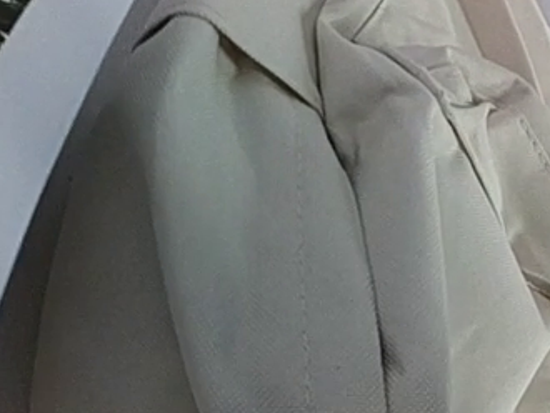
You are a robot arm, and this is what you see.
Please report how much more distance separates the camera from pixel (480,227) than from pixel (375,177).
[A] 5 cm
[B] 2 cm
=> B
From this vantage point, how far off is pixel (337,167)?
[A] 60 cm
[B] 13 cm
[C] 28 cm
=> B
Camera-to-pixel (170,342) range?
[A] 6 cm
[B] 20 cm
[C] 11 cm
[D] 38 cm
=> C
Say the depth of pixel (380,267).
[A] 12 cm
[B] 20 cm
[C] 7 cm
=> A
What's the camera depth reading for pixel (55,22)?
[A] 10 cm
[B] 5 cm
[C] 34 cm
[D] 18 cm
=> A
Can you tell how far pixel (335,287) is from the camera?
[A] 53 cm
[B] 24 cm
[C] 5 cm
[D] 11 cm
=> D
